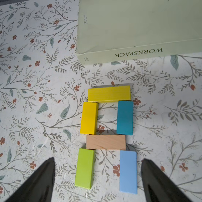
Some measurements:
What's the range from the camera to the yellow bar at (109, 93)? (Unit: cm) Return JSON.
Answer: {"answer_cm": 26.0}
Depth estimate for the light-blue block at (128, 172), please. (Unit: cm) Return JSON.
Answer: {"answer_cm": 21.8}
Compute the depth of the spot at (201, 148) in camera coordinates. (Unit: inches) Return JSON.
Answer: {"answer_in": 8.5}
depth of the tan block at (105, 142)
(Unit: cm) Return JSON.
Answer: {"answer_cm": 23.8}
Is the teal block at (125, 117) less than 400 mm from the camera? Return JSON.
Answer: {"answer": true}
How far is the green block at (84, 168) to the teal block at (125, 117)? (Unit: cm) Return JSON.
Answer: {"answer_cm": 11.6}
